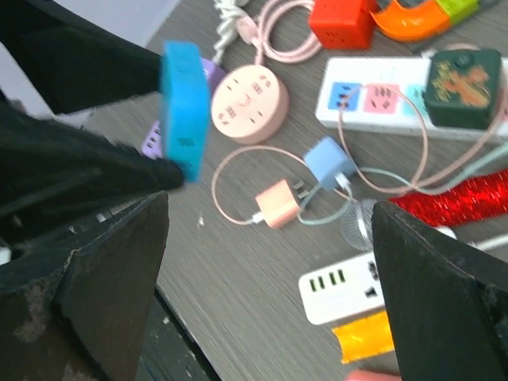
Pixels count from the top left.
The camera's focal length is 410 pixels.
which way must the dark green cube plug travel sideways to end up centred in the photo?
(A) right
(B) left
(B)

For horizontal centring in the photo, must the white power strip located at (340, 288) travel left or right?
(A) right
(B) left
(B)

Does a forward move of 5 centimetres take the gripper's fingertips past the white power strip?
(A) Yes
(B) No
(B)

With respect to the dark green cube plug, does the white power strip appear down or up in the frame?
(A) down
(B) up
(A)

